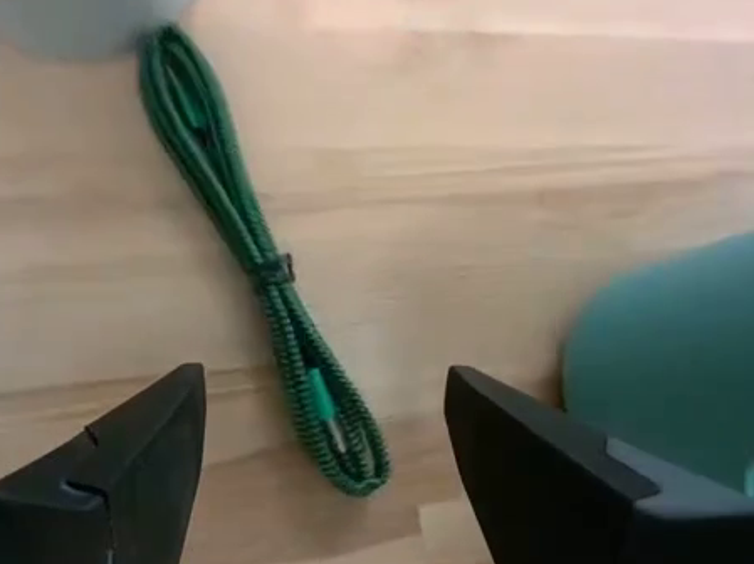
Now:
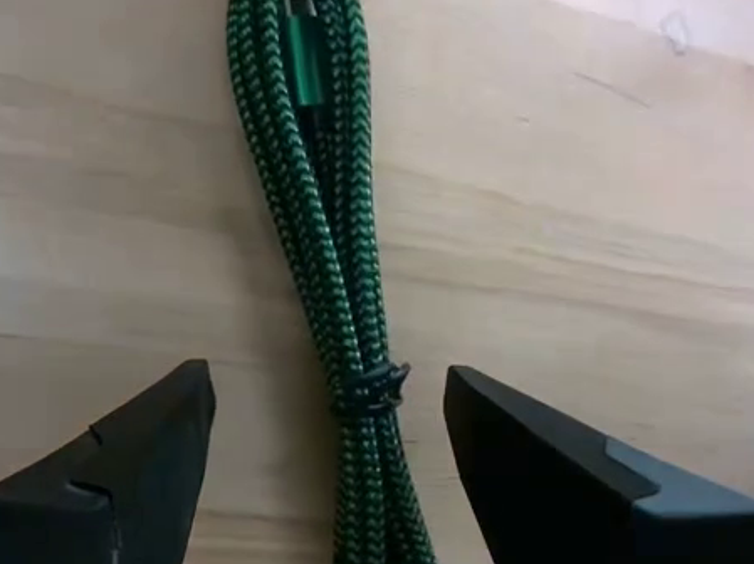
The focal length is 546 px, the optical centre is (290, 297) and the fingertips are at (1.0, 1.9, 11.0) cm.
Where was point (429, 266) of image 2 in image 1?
[299, 202]
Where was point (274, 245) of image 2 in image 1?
[199, 210]
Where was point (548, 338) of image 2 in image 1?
[388, 227]
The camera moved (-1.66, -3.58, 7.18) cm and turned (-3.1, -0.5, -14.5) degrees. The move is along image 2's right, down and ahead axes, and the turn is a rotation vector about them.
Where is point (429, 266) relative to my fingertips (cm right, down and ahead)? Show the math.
In image 1: (299, 202)
Lens distortion: small
Corrected for the turn = (299, 202) rotated by (3.1, 0.5, 14.5) degrees = (331, 177)
Parallax in x = 331 − 429 = -98 px
Pixels from centre = 331 − 290 = 41 px
Depth = (focal length × move right − pixels from centre × move ahead) ÷ parallax = (546 × (-1.66) − 41 × 7.18) ÷ (-98) = (-906.36 − 294.38) ÷ (-98) = -1200.74 ÷ (-98) = 12.3 cm
Right of the camera = (x − centre x) × depth ÷ focal length = (429 − 290) × 12.3 ÷ 546 = 3.1 cm
Down from the camera = (y − centre y) × depth ÷ focal length = (266 − 297) × 12.3 ÷ 546 = -0.7 cm
Offset = (right, down, depth) − fingertips = (3.1, -0.7, 12.3) − (1.0, 1.9, 11.0) = (2.1, -2.6, 1.3) cm
Between the fingers? no
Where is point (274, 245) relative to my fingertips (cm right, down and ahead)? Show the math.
In image 1: (199, 210)
Lens distortion: small
Corrected for the turn = (199, 210) rotated by (3.1, 0.5, 14.5) degrees = (232, 160)
Parallax in y = 160 − 245 = -85 px
Pixels from centre = 160 − 297 = -137 px
Depth = (focal length × move down − pixels from centre × move ahead) ÷ parallax = (546 × (-3.58) − (-137) × 7.18) ÷ (-85) = (-1954.68 − (-983.66)) ÷ (-85) = -971.02 ÷ (-85) = 11.4 cm
Right of the camera = (x − centre x) × depth ÷ focal length = (274 − 290) × 11.4 ÷ 546 = -0.3 cm
Down from the camera = (y − centre y) × depth ÷ focal length = (245 − 297) × 11.4 ÷ 546 = -1.1 cm
Offset = (right, down, depth) − fingertips = (-0.3, -1.1, 11.4) − (1.0, 1.9, 11.0) = (-1.3, -3.0, 0.4) cm
Between the fingers? no
